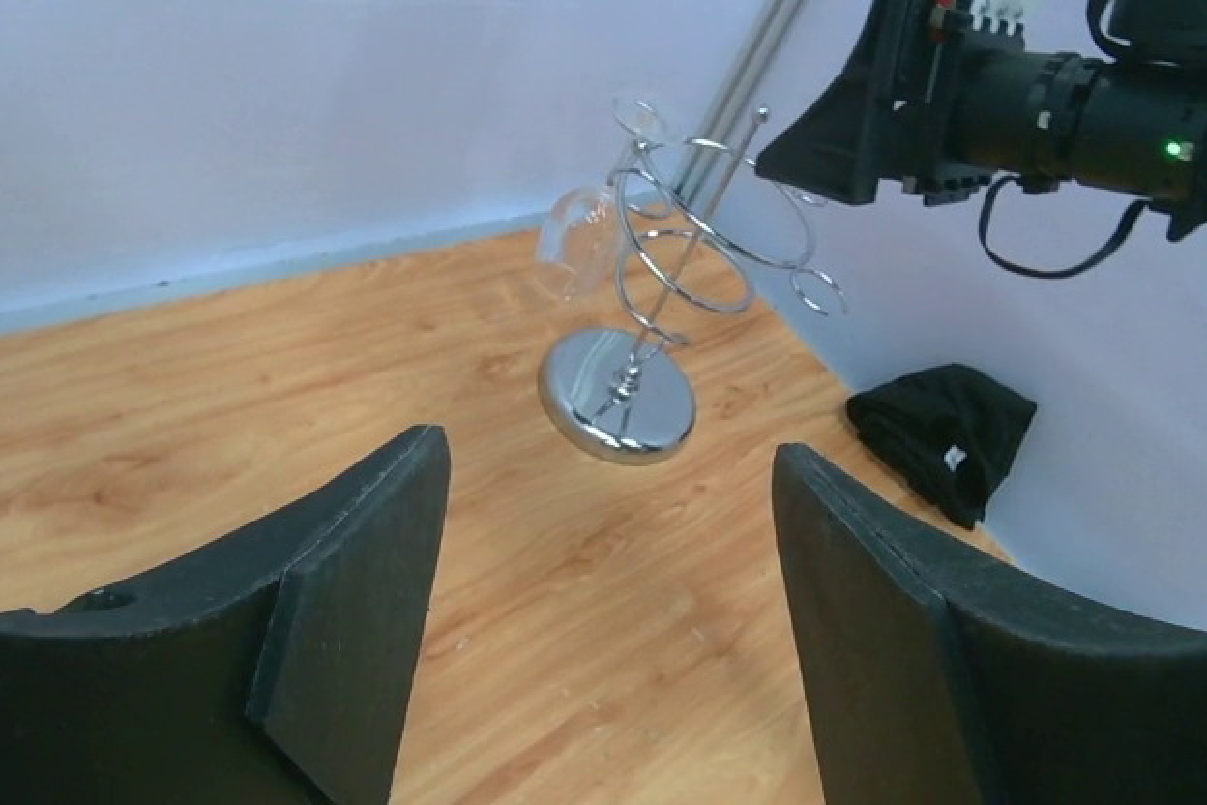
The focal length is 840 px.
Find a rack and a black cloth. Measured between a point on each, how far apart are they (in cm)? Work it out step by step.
Rack: at (627, 399), depth ≈ 73.9 cm
Black cloth: at (942, 432), depth ≈ 80.6 cm
Difference across the image ≈ 30.9 cm
Depth difference = 80.6 - 73.9 = 6.7 cm
Straight-line distance = √(difference across the image² + depth difference²) = √(30.9² + 6.7²) = 31.6 cm
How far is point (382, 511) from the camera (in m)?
0.107
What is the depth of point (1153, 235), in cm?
72.4
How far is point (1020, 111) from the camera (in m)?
0.377
